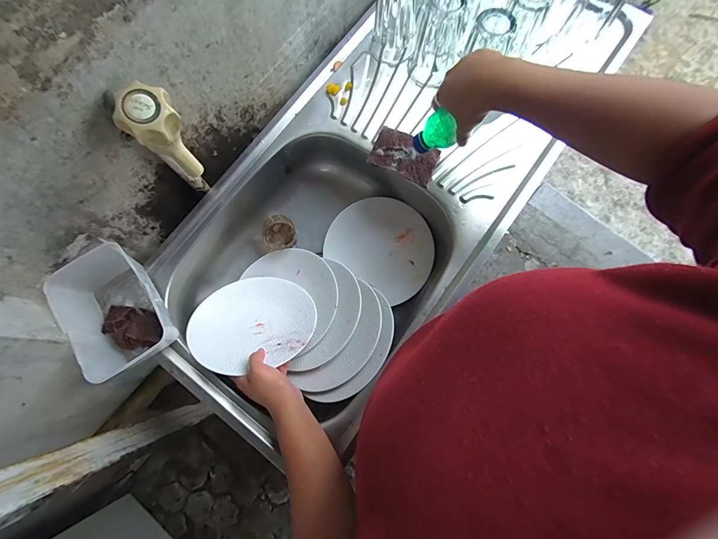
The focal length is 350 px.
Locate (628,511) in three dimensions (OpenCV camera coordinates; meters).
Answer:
(0.113, 0.102, 0.149)

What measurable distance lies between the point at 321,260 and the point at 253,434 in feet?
0.970

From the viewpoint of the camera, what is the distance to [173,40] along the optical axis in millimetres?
405

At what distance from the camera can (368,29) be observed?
625 millimetres

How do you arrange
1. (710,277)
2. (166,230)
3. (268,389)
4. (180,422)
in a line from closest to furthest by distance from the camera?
(710,277)
(268,389)
(166,230)
(180,422)

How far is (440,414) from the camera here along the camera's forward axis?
0.755 ft

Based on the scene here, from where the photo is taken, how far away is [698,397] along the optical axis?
16.2 centimetres

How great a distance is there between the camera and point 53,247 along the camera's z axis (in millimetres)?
452

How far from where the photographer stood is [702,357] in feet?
0.560

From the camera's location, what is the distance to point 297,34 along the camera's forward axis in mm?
555

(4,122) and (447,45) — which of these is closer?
(4,122)

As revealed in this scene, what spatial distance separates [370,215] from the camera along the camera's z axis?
0.668 meters

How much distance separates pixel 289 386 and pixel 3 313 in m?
0.342

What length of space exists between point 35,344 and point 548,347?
52.9 cm

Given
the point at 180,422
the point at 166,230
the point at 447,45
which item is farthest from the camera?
the point at 180,422

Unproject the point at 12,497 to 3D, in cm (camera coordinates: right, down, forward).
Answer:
(-41.6, 27.4, 42.0)

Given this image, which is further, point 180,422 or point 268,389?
point 180,422

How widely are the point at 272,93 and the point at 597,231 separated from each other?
1.560 meters

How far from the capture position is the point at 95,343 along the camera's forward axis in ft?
1.585

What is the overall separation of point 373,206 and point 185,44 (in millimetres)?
376

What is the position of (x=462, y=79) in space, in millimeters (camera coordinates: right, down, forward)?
(121, -224, 406)

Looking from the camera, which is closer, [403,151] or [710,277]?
[710,277]

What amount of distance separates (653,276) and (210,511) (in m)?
1.506
